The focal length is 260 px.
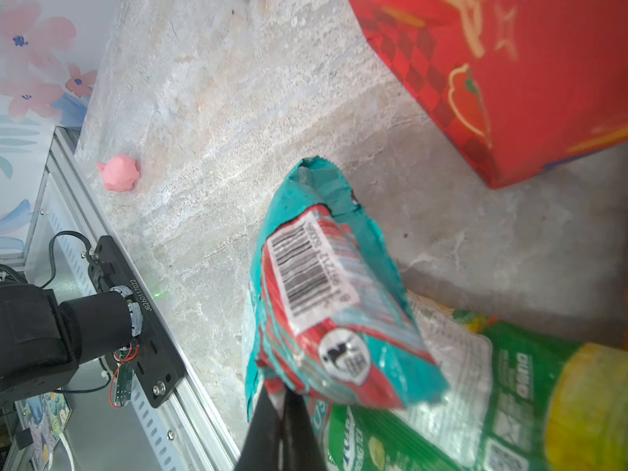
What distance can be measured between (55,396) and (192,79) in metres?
0.531

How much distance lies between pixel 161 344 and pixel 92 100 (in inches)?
12.27

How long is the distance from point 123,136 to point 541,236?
38.2 centimetres

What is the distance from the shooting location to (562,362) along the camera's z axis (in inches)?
4.71

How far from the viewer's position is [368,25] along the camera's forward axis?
148mm

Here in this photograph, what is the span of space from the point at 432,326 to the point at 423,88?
0.115 meters

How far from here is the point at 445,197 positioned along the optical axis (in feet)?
0.519

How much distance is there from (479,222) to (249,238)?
0.156 metres

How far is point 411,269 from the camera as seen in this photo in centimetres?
16.7

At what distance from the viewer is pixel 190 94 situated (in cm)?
23.9

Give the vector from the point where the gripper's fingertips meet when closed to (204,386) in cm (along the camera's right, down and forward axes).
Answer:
(-9.6, 8.9, 15.6)

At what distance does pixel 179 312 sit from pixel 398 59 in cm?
27.2

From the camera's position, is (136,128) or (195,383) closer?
(195,383)

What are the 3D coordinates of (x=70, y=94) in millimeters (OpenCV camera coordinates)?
(-369, -201, 356)

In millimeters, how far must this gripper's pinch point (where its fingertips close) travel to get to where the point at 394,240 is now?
109

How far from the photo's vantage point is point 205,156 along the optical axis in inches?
9.23

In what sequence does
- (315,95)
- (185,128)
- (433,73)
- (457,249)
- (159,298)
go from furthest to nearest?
(159,298)
(185,128)
(315,95)
(457,249)
(433,73)

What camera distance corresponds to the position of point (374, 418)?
0.488 ft

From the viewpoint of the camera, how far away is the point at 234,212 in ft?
0.732

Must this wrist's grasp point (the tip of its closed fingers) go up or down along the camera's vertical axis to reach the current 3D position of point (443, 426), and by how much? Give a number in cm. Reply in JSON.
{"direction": "down", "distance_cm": 3.0}

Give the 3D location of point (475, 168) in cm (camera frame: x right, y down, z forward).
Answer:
(8.2, -3.3, 14.9)

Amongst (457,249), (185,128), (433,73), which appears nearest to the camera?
(433,73)

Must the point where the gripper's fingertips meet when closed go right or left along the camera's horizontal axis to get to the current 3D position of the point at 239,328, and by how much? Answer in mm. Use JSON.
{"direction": "left", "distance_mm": 54}

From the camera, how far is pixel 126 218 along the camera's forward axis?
0.295 m

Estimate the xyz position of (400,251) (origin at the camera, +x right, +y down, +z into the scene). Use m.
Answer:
(0.051, 0.009, 0.169)

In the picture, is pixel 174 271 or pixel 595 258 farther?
pixel 174 271

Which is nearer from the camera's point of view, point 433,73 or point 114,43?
point 433,73
